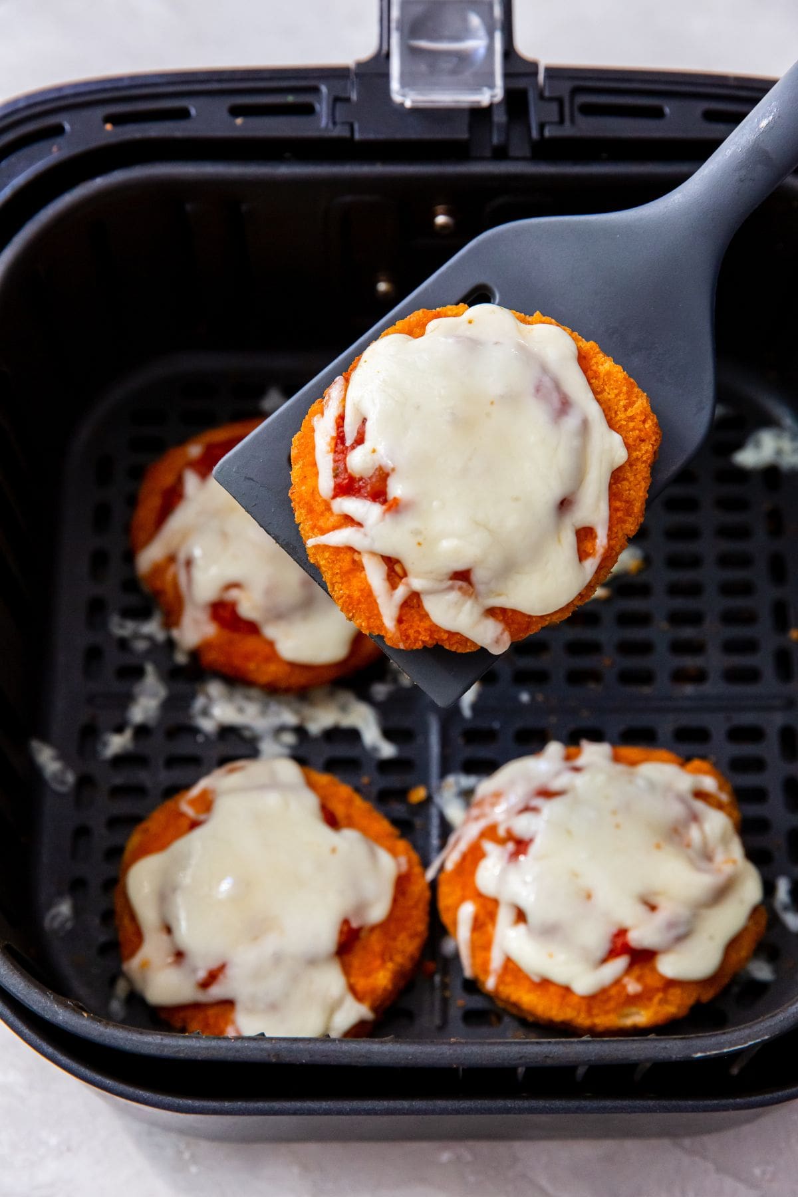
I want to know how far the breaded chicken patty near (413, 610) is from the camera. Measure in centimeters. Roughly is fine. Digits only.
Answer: 52
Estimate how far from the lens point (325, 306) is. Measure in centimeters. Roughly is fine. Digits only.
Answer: 65
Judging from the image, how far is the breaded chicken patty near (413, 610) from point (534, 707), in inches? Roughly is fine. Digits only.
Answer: 5
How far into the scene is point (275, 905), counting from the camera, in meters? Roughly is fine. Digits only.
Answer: 0.58
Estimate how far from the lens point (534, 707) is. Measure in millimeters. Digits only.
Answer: 638
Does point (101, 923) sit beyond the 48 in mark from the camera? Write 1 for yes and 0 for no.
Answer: 0
